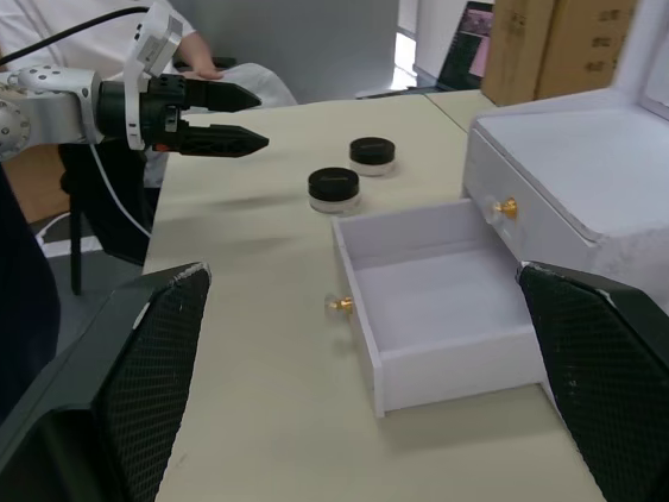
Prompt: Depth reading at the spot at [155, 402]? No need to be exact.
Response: Around 0.07 meters

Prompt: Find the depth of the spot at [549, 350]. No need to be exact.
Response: Around 0.09 meters

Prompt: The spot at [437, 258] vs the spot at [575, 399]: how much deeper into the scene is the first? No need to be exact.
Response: Around 0.30 meters

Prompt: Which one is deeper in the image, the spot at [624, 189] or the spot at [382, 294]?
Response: The spot at [382, 294]

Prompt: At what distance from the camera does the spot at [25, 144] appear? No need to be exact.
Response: Around 0.36 meters

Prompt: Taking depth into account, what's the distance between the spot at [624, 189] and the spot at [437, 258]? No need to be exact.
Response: Around 0.15 meters

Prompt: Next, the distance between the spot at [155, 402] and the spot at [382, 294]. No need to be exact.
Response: Around 0.30 meters

